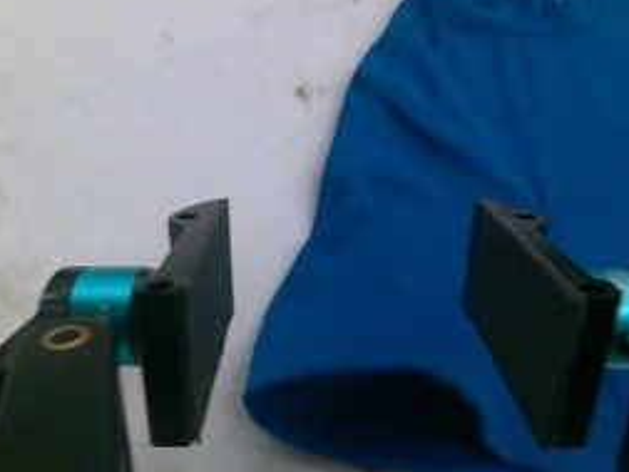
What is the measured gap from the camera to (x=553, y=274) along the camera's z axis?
0.081 metres

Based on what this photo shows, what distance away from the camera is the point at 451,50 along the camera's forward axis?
24.6 cm

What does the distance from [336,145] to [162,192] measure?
2.51 inches

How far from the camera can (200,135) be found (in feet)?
0.628

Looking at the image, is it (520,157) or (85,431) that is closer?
(85,431)

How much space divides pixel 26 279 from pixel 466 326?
0.130 metres

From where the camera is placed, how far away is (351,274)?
17.1 cm

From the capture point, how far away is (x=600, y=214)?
0.206m

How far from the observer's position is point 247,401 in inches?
5.65

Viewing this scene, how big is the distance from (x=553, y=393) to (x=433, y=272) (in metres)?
0.099

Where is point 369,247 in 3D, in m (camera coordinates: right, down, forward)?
(0.018, 0.004, 0.177)

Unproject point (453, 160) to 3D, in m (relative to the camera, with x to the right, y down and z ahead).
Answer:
(0.051, -0.028, 0.200)

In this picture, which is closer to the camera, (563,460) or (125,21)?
(563,460)

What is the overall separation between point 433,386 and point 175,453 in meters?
0.072

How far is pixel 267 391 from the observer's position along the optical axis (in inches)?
5.73

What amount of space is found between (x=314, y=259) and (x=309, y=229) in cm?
1.3

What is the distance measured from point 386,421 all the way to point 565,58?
204 mm

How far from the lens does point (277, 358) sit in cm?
14.9

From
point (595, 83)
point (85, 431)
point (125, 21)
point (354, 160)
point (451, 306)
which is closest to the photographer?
point (85, 431)

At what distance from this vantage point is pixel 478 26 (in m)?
0.258

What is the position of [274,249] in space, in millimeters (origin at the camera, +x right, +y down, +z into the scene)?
(-13, 4, 172)

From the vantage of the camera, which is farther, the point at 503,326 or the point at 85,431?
the point at 503,326

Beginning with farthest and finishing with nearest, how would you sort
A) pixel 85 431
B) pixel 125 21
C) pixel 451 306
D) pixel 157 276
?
pixel 125 21
pixel 451 306
pixel 157 276
pixel 85 431
